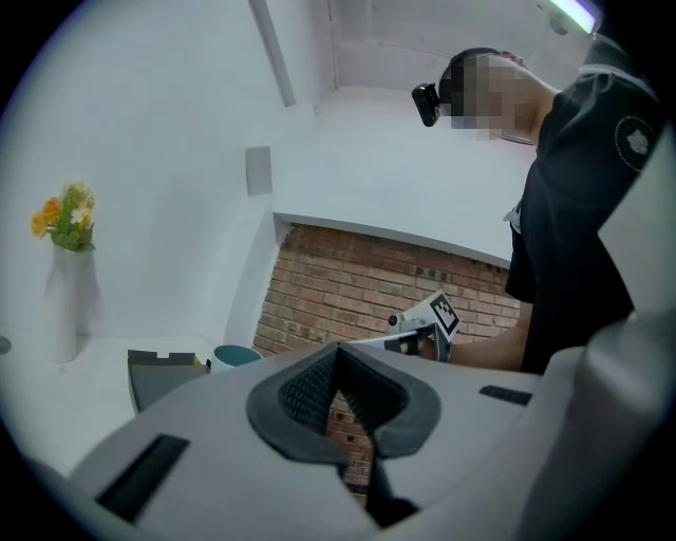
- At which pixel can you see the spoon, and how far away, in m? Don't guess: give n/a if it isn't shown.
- n/a
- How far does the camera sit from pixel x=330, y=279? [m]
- Maybe 0.747 m.
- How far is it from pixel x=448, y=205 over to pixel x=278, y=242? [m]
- Best guess: 0.857 m.
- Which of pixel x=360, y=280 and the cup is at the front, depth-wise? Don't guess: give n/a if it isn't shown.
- The cup sits closer.
